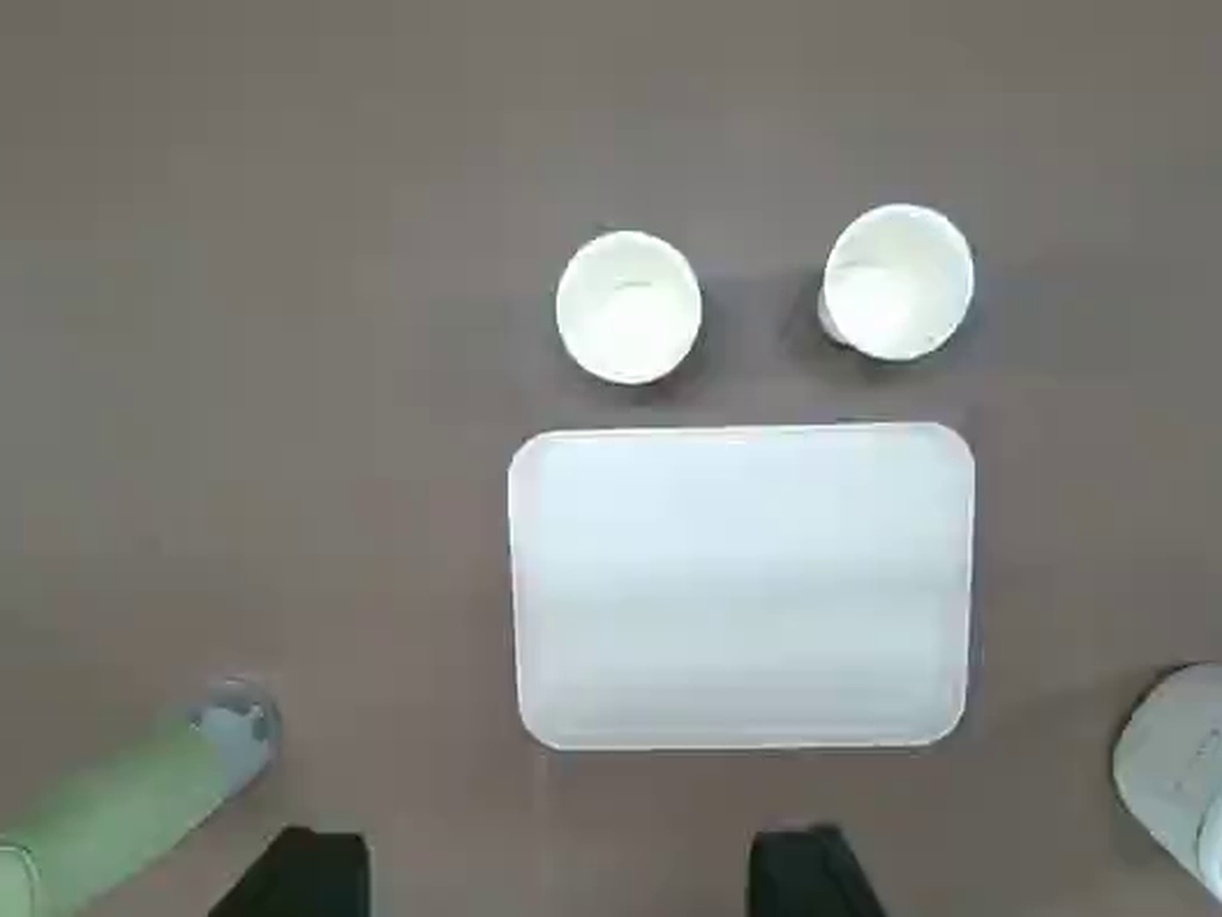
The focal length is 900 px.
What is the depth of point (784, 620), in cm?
60.8
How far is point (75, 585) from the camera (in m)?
0.64
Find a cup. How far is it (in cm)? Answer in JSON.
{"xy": [627, 301], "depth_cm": 51.4}
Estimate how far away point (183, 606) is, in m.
0.64
